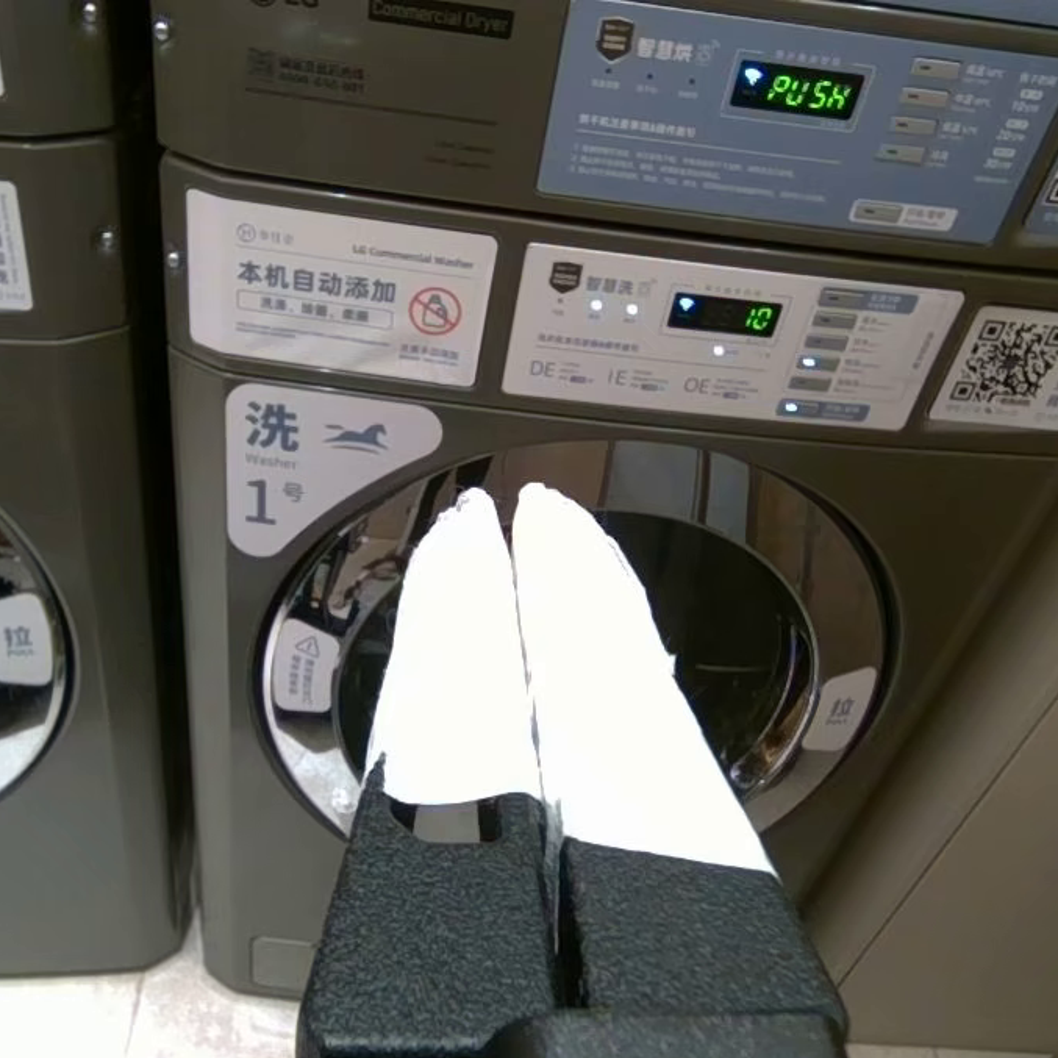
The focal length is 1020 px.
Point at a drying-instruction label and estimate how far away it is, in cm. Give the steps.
Position in the image: (327, 291)
Edges: (189, 269), (483, 315)
Size in the image = sqrt((483 - 189)^2 + (315 - 269)^2) = 298 px
Physical size: about 18.7 cm
Distance from the camera = focal length * physical size / size in the image = 1020 * 18.7 / 298 = 64.0 cm
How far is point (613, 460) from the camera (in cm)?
71.5
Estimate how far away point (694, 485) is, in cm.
73.3
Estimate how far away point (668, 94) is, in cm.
55.2
